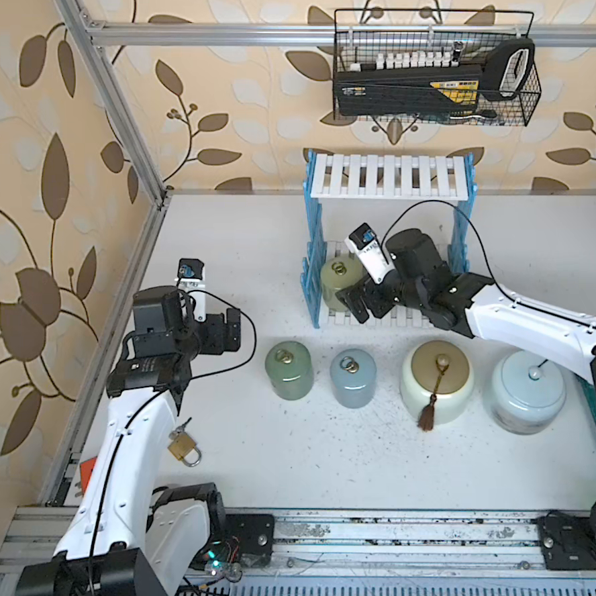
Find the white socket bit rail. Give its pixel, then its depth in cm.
(384, 62), 84.5 cm
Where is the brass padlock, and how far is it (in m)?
(184, 442), 0.851 m
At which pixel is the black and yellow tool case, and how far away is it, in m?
(505, 75), 0.884 m
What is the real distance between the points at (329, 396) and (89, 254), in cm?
55.8
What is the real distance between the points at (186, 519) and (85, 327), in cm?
53.1
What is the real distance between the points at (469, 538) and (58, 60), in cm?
107.0
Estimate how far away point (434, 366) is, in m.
0.820
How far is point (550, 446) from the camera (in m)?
0.860
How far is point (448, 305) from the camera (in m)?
0.652
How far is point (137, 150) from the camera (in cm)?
114.5
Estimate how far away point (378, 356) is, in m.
0.959
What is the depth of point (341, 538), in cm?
76.7
